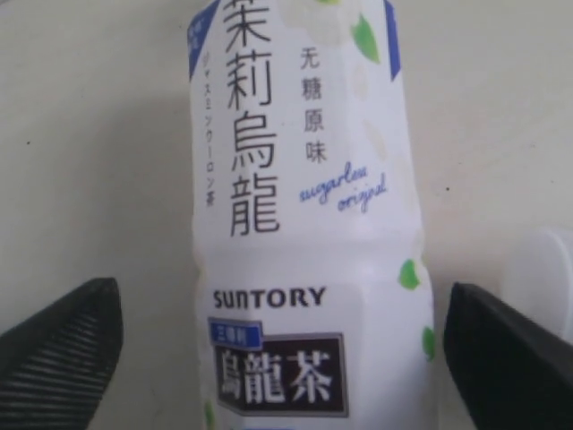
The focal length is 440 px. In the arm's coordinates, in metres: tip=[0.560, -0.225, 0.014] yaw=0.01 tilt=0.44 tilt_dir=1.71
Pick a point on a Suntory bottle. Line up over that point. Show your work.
Suntory bottle: at (304, 224)
Where the gripper would land: (290, 312)
Error right in the image ≈ 0.004 m
Error up in the image ≈ 0.024 m
Image right, in the arm's axes = (cos(yaw), sin(yaw)) = (cos(0.01), sin(0.01)) = (1.000, 0.010)
Image up, in the arm's axes = (-sin(yaw), cos(yaw)) = (-0.010, 1.000)
Move = error right · image right + error up · image up = 0.004 · (1.000, 0.010) + 0.024 · (-0.010, 1.000) = (0.004, 0.024) m
Target = tip + move = (0.560, -0.225) + (0.004, 0.024) = (0.564, -0.201) m
Length of the move = √(0.004² + 0.024²) = 0.024 m
Already lined up (within 0.02 m)? 0.024 ≥ 0.02, so no
